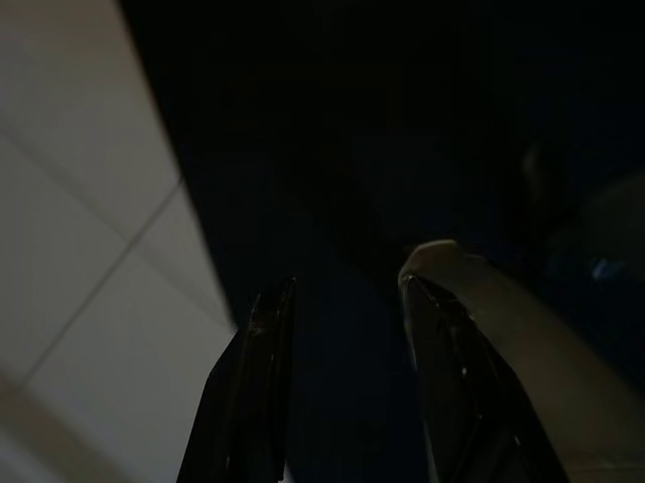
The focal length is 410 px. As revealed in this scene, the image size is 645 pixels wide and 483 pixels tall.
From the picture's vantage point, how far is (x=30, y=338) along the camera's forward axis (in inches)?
30.08

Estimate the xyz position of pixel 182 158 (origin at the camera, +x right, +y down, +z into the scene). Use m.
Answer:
(-0.213, -0.117, 0.618)

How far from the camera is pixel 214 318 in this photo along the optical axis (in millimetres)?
653

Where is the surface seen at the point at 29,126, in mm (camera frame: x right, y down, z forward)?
(-570, -211, 789)

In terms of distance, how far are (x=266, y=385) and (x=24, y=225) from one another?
2.987ft

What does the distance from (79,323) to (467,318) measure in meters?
0.816

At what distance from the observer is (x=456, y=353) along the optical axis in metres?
0.080

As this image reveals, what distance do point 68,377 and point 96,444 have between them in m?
0.148

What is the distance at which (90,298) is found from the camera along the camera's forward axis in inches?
28.44

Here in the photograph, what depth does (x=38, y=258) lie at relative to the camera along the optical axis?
0.770 meters

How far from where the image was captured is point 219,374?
0.074 m

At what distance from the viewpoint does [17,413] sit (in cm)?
79.9

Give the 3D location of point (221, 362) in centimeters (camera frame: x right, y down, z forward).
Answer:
(-2.0, 2.4, 7.9)

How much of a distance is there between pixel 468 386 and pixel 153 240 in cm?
65.0

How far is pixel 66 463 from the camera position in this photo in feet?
2.647

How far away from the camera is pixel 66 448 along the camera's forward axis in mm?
802
